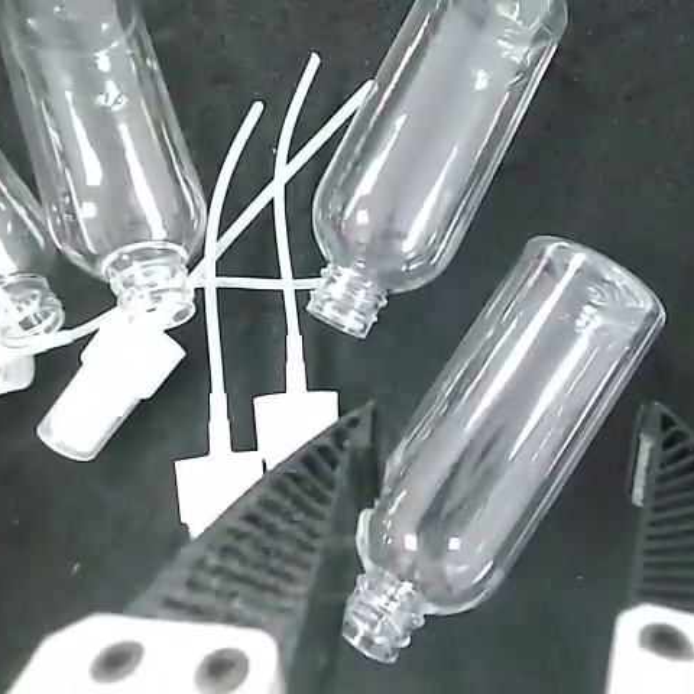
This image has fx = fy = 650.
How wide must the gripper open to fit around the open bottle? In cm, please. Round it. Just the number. 4
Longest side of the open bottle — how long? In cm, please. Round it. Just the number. 11
